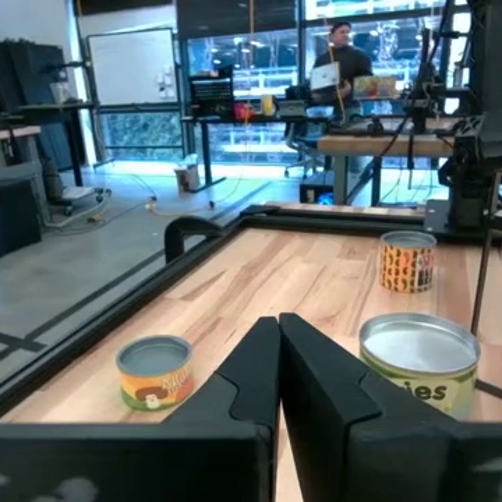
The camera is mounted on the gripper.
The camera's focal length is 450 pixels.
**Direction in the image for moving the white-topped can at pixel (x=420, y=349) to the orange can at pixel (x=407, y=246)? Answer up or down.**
Up

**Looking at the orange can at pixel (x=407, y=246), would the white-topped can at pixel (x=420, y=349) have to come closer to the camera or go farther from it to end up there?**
Farther

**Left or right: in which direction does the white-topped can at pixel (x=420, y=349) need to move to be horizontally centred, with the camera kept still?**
Left

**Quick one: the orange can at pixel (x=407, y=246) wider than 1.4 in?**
Yes

